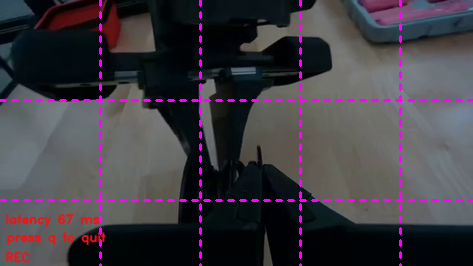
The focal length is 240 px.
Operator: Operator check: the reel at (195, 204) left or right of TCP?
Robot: left
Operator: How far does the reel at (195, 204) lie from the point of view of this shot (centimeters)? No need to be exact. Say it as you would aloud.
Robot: fifteen centimetres
